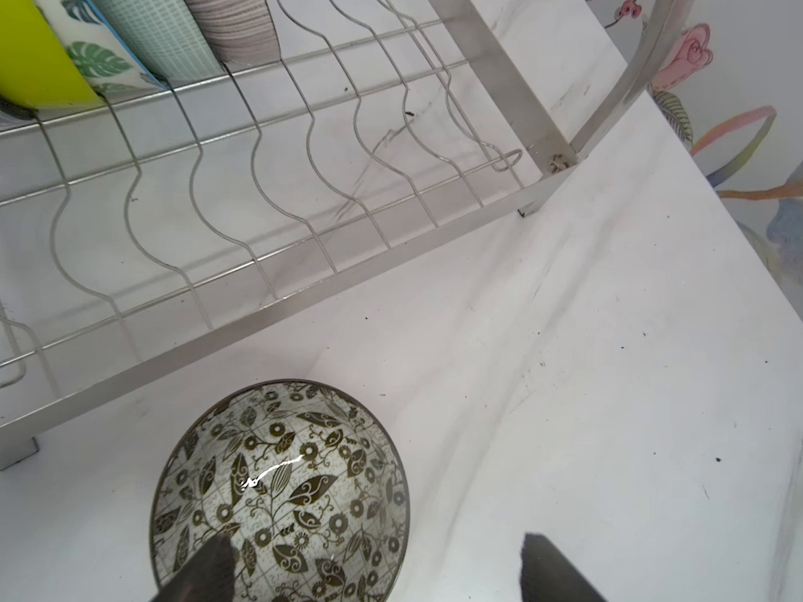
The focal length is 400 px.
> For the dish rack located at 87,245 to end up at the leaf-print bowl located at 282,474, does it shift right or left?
right
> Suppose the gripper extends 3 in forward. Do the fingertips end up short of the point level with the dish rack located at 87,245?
yes
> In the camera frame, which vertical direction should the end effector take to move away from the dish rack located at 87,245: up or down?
down
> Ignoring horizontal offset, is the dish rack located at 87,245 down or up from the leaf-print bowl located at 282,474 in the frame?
up
